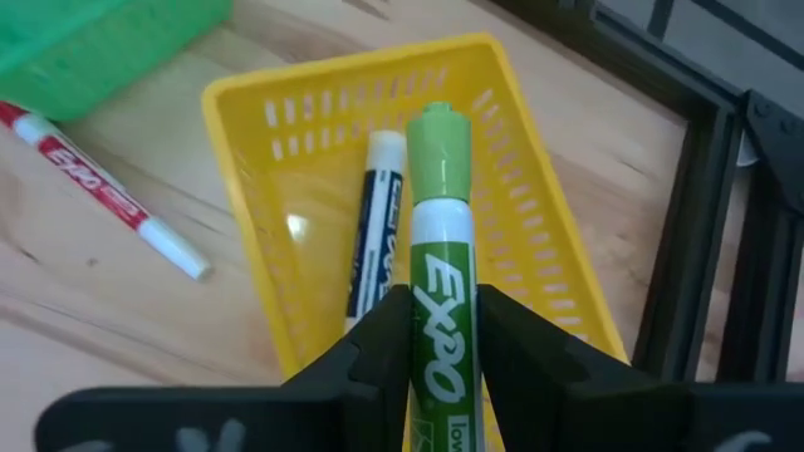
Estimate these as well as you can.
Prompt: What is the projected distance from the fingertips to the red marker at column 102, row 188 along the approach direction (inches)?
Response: Around 2.3 inches forward.

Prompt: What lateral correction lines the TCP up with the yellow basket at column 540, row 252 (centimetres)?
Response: For the yellow basket at column 540, row 252: 4.7 centimetres right.

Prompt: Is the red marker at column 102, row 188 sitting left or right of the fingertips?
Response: That's left.

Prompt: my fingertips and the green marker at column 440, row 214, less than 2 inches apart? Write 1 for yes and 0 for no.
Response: 1

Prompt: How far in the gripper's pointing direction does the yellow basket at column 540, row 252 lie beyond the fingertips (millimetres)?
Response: 61 millimetres in the pointing direction.

